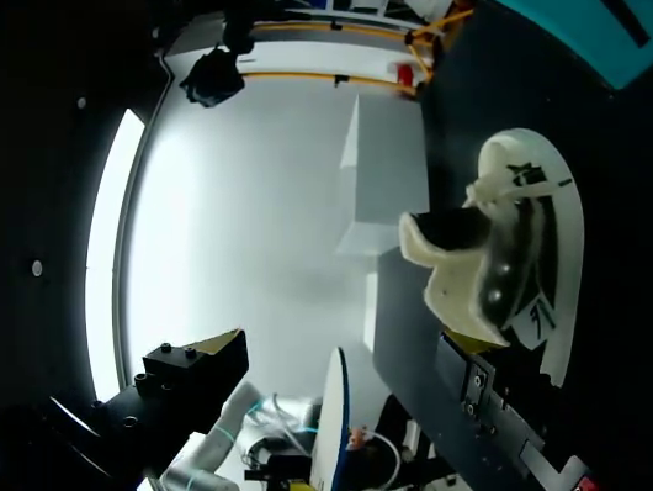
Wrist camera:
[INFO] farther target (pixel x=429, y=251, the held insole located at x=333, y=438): the held insole located at x=333, y=438
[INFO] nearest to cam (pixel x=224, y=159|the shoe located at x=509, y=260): the shoe located at x=509, y=260
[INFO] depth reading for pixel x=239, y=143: 1.80 m
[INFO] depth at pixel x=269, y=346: 1.62 m
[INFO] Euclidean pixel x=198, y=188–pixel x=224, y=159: 0.29 m
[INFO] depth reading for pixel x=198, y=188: 1.74 m
